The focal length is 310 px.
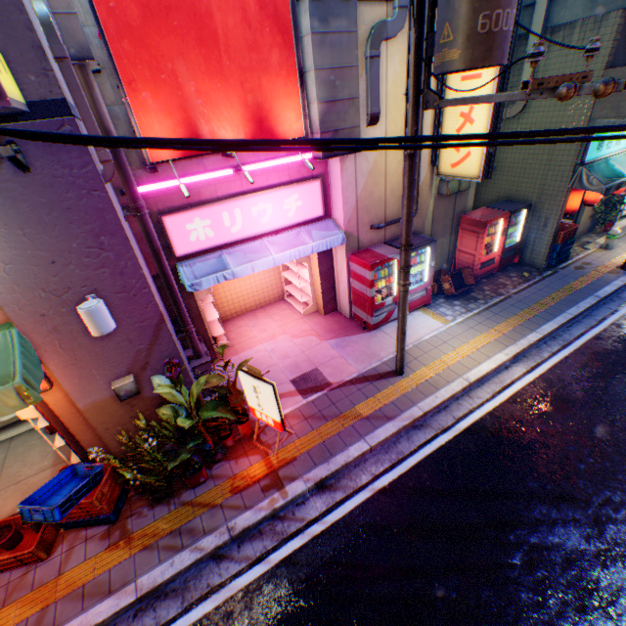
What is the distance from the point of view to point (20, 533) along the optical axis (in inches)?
202

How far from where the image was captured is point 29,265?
12.3 ft

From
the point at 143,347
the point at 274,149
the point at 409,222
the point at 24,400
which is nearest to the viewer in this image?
the point at 274,149

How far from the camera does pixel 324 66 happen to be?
5707mm

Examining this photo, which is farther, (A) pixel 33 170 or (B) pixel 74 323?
(B) pixel 74 323

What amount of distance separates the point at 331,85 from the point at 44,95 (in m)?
4.59

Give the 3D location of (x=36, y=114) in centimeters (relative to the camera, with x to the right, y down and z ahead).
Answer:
(-288, -206, 326)

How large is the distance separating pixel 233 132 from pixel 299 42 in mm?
1981

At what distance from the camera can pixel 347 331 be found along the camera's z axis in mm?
9008

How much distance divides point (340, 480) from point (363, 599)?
1636 millimetres

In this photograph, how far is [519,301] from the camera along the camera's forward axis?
924cm

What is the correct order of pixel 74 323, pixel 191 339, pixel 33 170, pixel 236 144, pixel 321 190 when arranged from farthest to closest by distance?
1. pixel 321 190
2. pixel 191 339
3. pixel 74 323
4. pixel 33 170
5. pixel 236 144

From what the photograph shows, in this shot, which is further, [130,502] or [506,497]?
[130,502]

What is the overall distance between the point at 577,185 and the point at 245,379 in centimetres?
1072

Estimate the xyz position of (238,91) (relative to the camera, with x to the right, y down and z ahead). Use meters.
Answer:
(-1.29, -3.82, 5.40)

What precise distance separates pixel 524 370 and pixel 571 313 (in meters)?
2.76

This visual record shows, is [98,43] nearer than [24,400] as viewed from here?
No

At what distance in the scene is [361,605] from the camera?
421 cm

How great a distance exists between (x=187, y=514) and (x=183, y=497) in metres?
0.34

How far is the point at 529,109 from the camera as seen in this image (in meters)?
9.34

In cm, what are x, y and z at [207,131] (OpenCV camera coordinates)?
(-182, -315, 543)

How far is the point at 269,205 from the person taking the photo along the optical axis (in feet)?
23.7

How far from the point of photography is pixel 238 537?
5.00 metres
